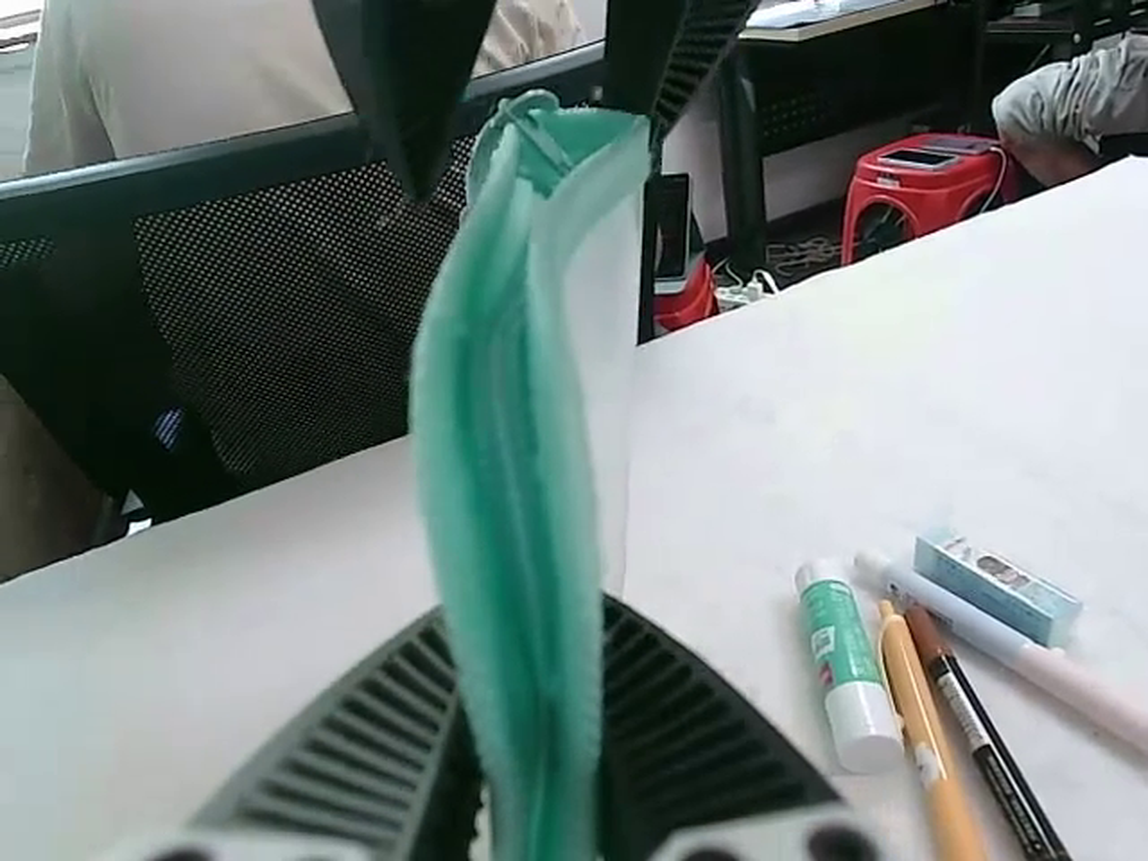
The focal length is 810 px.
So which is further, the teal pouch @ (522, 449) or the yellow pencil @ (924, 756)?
My answer is the yellow pencil.

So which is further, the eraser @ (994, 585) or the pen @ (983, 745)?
My answer is the eraser.

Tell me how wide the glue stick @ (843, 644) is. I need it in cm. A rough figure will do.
2 cm wide.

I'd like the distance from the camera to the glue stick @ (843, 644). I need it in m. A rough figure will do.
0.27 m, roughly.

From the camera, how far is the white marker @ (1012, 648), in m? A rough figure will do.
0.27 m from the camera.

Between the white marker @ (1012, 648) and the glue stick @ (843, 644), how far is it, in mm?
Around 57 mm, point to point.

